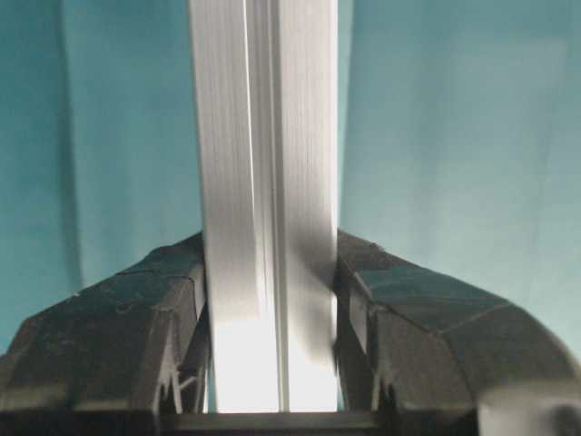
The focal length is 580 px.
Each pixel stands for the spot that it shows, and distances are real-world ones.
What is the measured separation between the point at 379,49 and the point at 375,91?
27 millimetres

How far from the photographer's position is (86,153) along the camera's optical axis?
0.393 m

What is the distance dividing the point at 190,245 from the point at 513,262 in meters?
0.348

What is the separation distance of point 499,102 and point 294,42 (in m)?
0.317

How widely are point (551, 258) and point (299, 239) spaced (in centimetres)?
35.8

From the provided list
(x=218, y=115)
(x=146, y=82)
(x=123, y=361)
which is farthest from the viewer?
(x=146, y=82)

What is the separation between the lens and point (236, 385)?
0.137 metres

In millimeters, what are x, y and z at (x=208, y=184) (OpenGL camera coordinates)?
(-15, 6, -124)

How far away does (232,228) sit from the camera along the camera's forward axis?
0.414 feet

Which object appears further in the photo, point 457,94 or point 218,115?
point 457,94

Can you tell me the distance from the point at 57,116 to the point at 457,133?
0.891 feet

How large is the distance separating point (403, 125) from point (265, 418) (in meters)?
0.348

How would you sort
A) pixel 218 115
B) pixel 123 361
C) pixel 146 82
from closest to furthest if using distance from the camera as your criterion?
pixel 123 361
pixel 218 115
pixel 146 82

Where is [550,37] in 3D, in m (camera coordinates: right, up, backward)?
(0.179, 0.116, -0.379)

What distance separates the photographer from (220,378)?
0.136 m

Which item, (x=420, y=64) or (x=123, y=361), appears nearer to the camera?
(x=123, y=361)

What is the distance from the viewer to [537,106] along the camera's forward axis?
39.3 cm

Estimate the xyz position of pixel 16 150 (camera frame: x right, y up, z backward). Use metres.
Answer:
(-0.174, 0.042, -0.384)

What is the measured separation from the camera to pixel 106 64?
1.234ft

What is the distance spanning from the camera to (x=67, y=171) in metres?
0.397

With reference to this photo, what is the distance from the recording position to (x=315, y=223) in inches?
4.97

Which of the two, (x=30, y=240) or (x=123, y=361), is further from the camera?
(x=30, y=240)

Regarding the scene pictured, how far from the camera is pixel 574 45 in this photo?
0.380 metres
